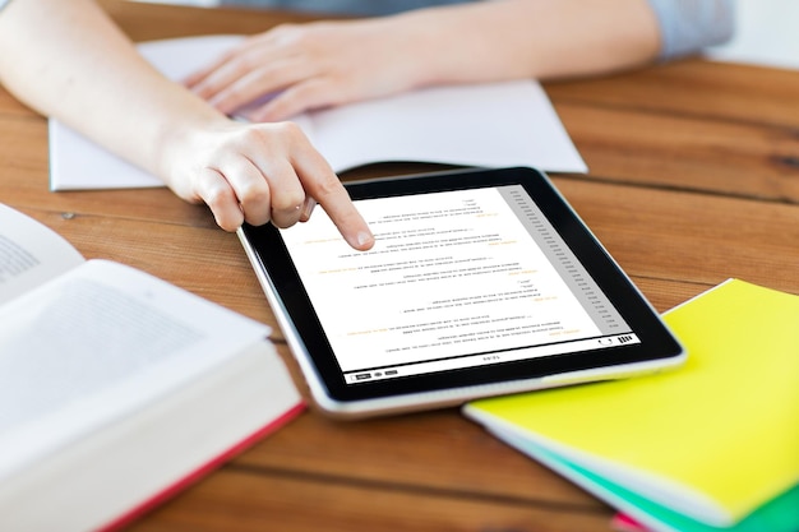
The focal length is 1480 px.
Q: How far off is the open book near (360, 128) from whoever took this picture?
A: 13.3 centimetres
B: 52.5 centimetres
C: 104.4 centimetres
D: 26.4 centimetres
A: C: 104.4 centimetres
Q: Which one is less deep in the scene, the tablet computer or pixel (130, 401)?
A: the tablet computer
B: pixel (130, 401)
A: B: pixel (130, 401)
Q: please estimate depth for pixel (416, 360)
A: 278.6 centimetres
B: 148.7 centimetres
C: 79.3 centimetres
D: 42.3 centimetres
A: C: 79.3 centimetres
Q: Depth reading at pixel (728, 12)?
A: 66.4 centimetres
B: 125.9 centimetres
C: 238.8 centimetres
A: B: 125.9 centimetres
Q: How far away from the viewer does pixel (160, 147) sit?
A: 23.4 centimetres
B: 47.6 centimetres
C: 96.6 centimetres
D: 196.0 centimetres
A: C: 96.6 centimetres
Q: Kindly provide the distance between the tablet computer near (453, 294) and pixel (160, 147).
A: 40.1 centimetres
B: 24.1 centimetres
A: B: 24.1 centimetres
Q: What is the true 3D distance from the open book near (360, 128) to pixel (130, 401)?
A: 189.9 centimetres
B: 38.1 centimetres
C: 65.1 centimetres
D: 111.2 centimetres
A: B: 38.1 centimetres
